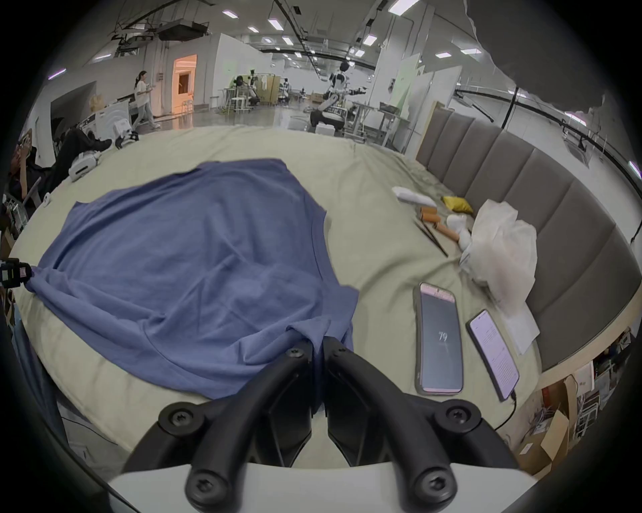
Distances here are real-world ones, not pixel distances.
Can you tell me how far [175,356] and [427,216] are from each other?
532 mm

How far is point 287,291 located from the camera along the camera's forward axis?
0.210 m

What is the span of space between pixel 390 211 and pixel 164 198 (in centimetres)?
48.5

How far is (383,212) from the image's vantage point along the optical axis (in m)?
0.394

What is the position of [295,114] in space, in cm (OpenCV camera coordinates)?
(-70.6, -397.2, 428.9)

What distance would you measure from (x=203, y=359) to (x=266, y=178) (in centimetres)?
34.1

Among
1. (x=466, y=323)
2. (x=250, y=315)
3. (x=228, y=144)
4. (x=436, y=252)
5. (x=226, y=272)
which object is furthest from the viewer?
(x=228, y=144)

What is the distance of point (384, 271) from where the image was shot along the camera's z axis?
0.909 feet

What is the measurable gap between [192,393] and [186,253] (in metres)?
0.174

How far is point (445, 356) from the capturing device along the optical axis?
19.2 centimetres

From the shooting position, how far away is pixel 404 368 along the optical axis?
0.597 feet

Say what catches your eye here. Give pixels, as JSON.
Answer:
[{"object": "plastic bag", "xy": [499, 242]}, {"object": "grey headboard", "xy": [555, 214]}]

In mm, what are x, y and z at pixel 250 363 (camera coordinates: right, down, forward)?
(-61, 93, 141)

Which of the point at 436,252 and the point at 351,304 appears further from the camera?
the point at 436,252

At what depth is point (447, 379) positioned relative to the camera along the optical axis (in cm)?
17.1

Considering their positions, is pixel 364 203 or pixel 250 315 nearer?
pixel 250 315

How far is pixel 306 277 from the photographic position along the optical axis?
23.2 centimetres

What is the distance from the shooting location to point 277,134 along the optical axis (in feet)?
2.324
